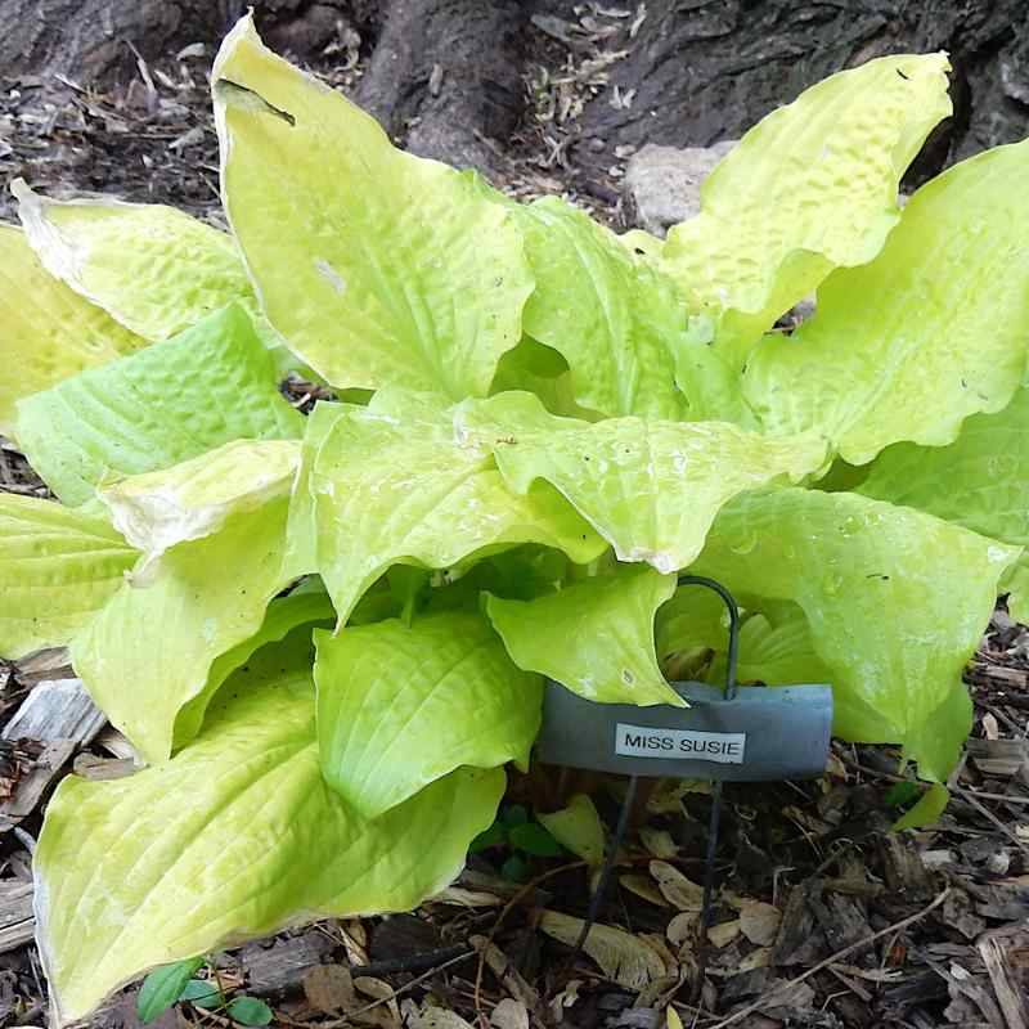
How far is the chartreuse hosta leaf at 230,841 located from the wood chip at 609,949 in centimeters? 16.9 centimetres
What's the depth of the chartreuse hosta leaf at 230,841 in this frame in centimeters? 48.8 centimetres
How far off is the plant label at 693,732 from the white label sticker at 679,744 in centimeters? 0.6 centimetres
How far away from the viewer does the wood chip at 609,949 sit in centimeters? 59.9 centimetres
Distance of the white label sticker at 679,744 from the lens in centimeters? 51.7 centimetres
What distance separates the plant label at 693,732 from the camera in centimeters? 51.6 centimetres
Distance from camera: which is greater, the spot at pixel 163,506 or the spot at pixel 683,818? the spot at pixel 683,818
